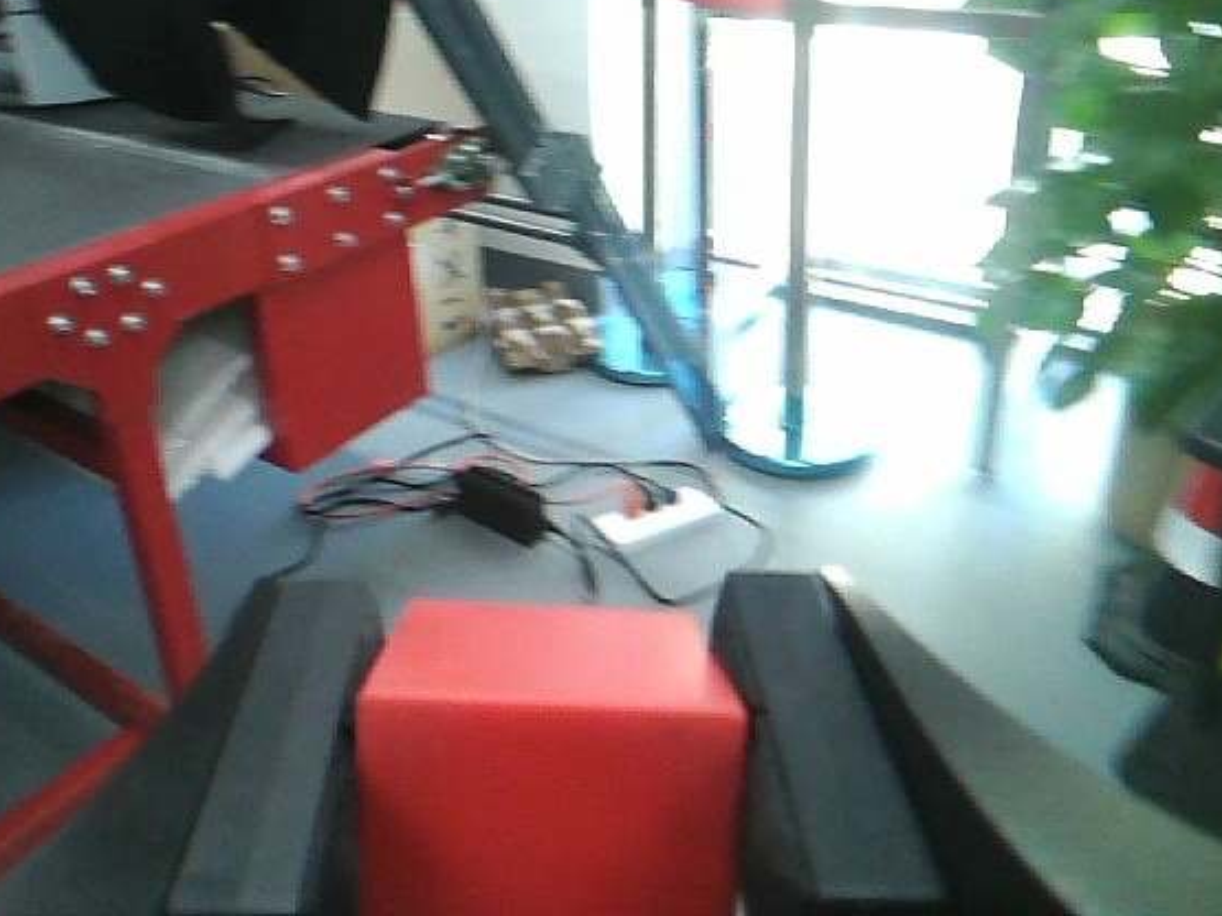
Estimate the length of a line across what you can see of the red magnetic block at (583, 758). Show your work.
Actual size ≈ 3.1 cm
Edges: (359, 758), (743, 758)
Apparent size = 743 − 359 = 384 px
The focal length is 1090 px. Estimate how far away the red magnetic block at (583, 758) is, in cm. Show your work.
Depth = focal length × actual size / apparent size = 1090 × 3.1 / 384 = 8.8 cm
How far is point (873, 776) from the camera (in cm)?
8.3
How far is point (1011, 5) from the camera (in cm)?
159.1
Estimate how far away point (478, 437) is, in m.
2.113
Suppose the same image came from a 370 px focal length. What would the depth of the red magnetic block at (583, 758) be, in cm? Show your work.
Depth = focal length × actual size / apparent size = 370 × 3.1 / 384 = 3.0 cm
